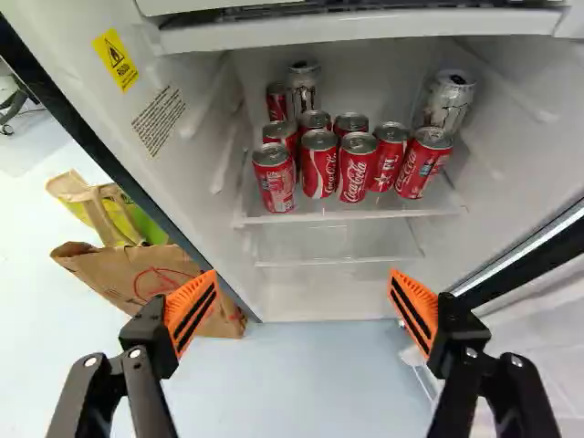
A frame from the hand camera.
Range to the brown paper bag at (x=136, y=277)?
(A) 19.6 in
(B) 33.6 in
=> A
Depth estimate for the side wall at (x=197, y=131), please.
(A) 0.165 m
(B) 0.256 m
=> B
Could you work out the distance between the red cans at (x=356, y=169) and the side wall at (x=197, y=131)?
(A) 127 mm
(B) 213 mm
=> B
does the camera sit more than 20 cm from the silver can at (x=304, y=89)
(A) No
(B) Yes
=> B
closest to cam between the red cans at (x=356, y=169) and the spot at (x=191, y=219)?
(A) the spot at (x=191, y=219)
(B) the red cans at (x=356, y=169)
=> A
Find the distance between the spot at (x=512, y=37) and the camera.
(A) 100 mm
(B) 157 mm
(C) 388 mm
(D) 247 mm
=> D
